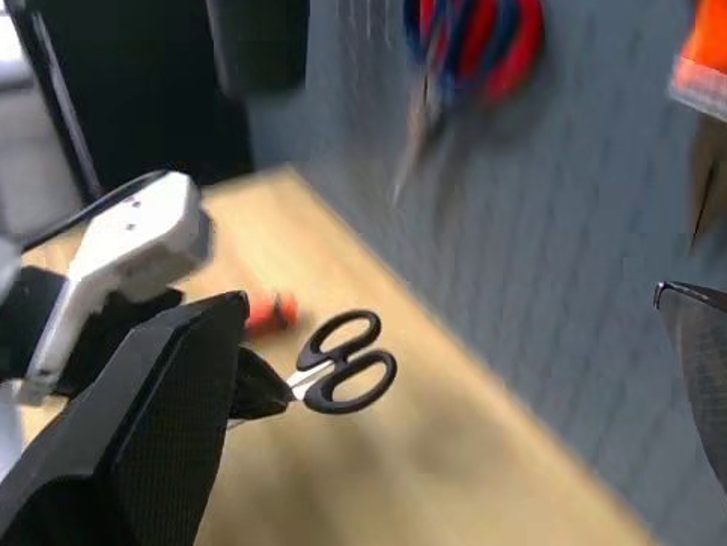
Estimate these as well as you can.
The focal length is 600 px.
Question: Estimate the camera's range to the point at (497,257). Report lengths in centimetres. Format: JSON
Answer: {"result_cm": 35.9}

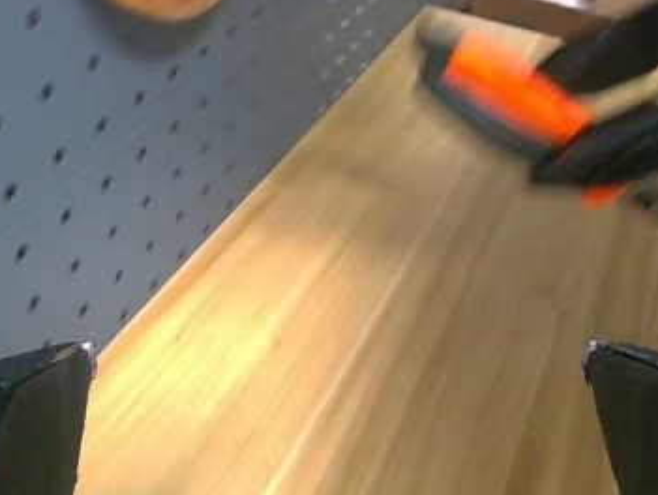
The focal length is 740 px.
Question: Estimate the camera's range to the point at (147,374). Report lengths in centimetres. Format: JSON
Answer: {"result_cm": 30.9}

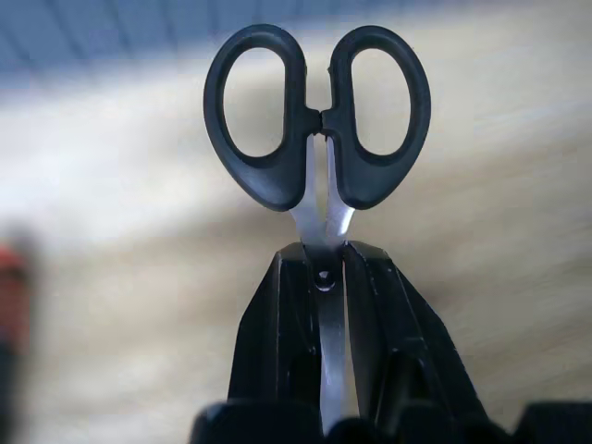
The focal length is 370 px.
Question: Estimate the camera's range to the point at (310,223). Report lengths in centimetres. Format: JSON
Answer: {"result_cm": 9.3}

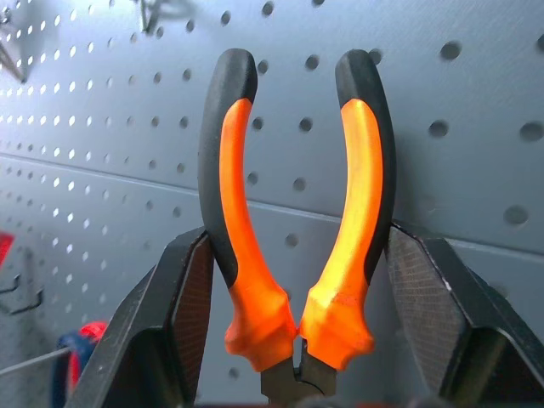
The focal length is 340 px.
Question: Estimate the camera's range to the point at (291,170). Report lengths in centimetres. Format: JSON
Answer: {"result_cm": 14.5}

